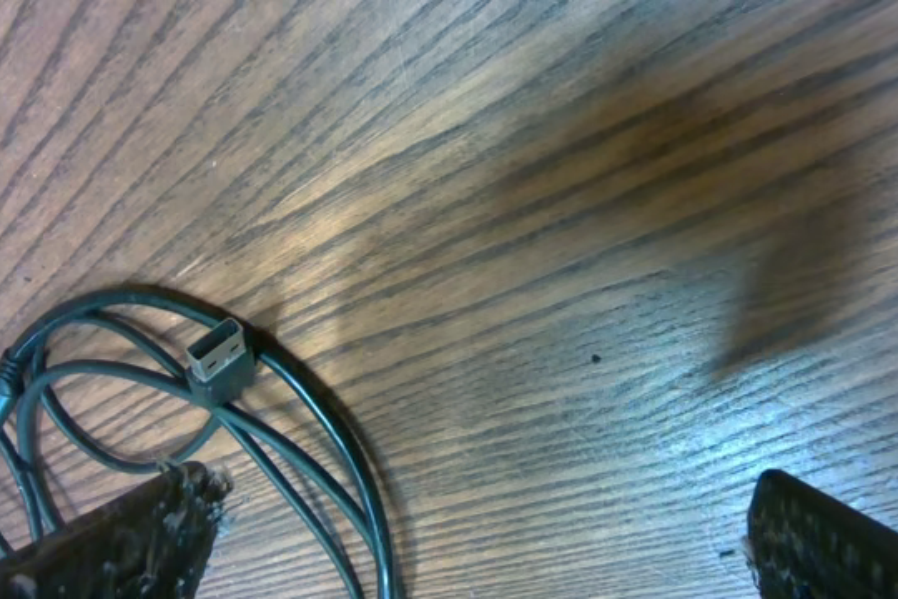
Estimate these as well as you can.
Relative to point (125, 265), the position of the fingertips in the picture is lower.
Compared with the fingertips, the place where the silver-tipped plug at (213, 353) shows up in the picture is higher.
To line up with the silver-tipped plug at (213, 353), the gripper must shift left.
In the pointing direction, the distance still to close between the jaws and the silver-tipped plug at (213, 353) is 4.8 cm.
